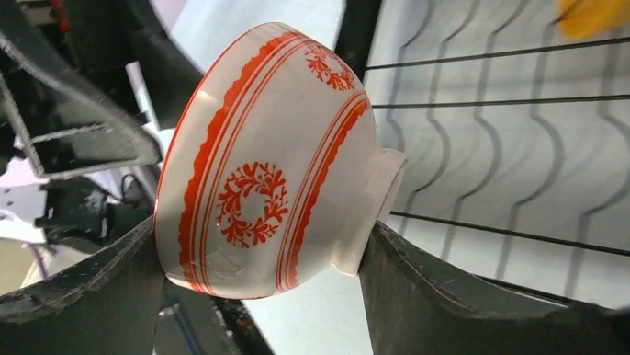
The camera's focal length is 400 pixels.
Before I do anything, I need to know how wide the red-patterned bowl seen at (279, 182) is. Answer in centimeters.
6.5 cm
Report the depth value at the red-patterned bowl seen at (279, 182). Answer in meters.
0.112 m
